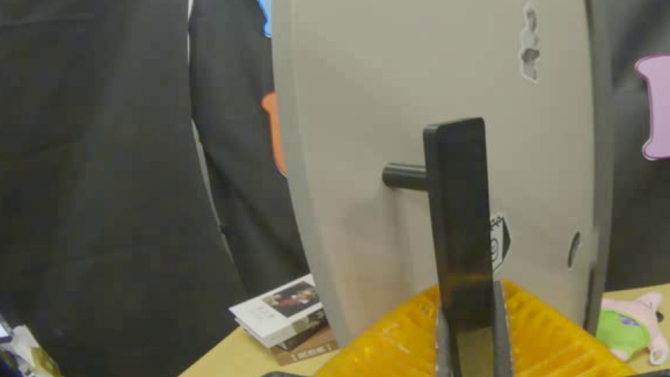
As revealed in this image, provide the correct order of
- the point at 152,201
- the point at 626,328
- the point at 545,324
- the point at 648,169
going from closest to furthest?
the point at 545,324
the point at 626,328
the point at 648,169
the point at 152,201

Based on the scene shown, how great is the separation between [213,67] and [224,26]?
0.507ft

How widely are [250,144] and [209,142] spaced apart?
17.1 centimetres

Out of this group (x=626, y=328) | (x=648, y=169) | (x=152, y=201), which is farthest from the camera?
(x=152, y=201)

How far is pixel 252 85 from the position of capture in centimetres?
108.7

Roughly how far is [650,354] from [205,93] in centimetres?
138.4

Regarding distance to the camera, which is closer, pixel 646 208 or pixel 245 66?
pixel 646 208

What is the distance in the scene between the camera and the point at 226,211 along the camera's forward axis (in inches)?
47.99

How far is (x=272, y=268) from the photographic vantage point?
3.883ft

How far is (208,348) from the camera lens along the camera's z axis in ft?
3.767

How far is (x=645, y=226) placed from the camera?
71.5 cm

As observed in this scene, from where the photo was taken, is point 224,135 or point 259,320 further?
point 224,135

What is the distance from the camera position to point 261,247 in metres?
1.184

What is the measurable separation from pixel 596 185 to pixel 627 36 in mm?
619

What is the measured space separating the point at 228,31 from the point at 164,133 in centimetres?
40.8

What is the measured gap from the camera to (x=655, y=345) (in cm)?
45.4

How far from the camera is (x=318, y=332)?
777 mm

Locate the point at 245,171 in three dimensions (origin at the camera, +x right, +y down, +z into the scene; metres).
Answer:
(-0.277, -0.053, 1.141)

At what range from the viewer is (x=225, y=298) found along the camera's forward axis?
121.2cm

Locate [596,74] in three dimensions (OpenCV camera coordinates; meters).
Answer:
(0.253, -0.130, 0.295)

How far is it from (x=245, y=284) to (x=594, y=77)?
1.255 m

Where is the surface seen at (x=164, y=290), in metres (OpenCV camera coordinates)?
(-0.564, 0.364, 1.071)
